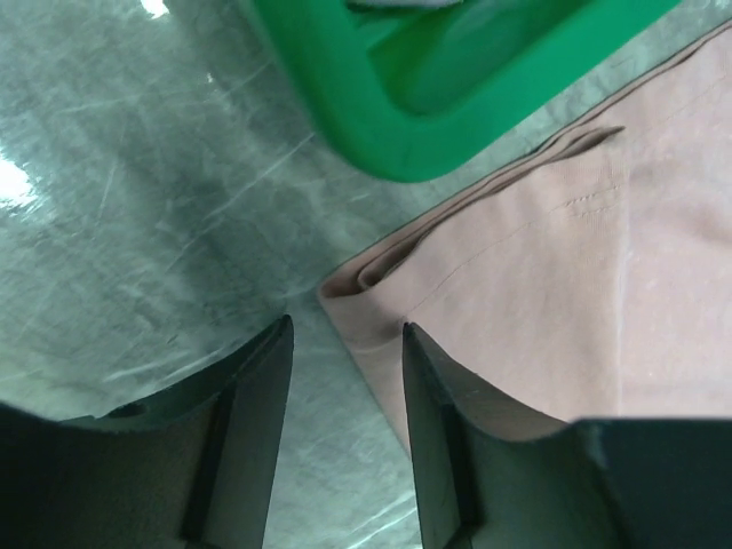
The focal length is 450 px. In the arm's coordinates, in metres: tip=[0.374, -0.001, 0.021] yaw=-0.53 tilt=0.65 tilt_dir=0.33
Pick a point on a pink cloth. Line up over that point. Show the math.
Pink cloth: at (570, 277)
Going straight down, the gripper lands at: (337, 319)
Offset right in the picture ≈ 0.107 m
Offset up in the picture ≈ 0.000 m
Picture right, in the arm's axes = (cos(yaw), sin(yaw)) = (cos(-0.53), sin(-0.53)) = (0.863, -0.506)
Picture up, in the arm's axes = (-sin(yaw), cos(yaw)) = (0.506, 0.863)
Move = offset right × picture right + offset up × picture up = 0.107 × (0.863, -0.506) + 0.000 × (0.506, 0.863) = (0.092, -0.054) m
Target = tip + move = (0.374, -0.001) + (0.092, -0.054) = (0.466, -0.055) m
Length of the move = √(0.092² + (-0.054)²) = 0.107 m
Lined up already (within 0.02 m)? 0.107 ≥ 0.02, so no
